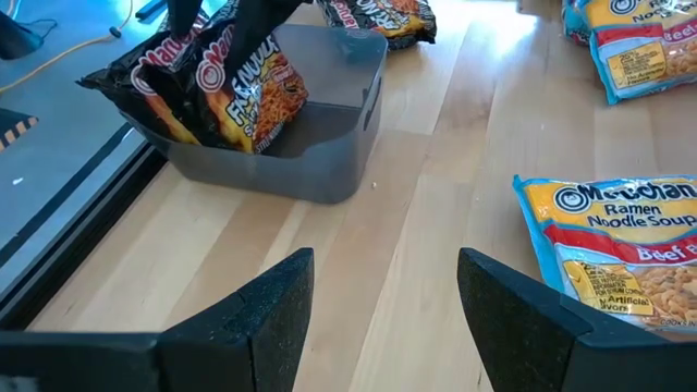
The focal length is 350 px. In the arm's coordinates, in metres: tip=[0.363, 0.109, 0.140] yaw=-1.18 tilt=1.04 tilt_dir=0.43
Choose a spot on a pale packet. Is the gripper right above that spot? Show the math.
Pale packet: pixel (625, 256)
Where the gripper would land: (385, 376)
Gap right in the picture ≈ 0.160 m
Gap up in the picture ≈ 0.060 m
Picture right, in the arm's axes = (cos(yaw), sin(yaw)) = (cos(-1.18), sin(-1.18)) = (0.381, -0.925)
Picture up, in the arm's axes = (-sin(yaw), cos(yaw)) = (0.925, 0.381)
Move = gap right × picture right + gap up × picture up = 0.160 × (0.381, -0.925) + 0.060 × (0.925, 0.381) = (0.116, -0.125) m
Target = tip + move = (0.363, 0.109) + (0.116, -0.125) = (0.479, -0.016) m
Distance to move = √(0.116² + (-0.125)²) = 0.171 m
Lined up (within 0.02 m)? 0.171 ≥ 0.02, so no
